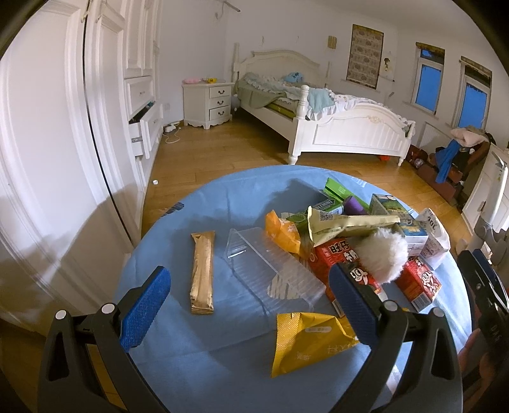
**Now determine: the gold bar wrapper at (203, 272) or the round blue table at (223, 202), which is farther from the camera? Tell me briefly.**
Looks like the round blue table.

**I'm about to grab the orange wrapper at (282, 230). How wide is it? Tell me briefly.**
It's about 3.3 centimetres across.

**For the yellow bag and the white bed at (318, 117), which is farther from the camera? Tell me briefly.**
The white bed.

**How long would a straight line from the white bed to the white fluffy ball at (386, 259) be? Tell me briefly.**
They're about 143.2 centimetres apart.

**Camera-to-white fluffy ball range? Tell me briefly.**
Roughly 16.0 centimetres.

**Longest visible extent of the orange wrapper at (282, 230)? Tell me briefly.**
4.8 centimetres end to end.

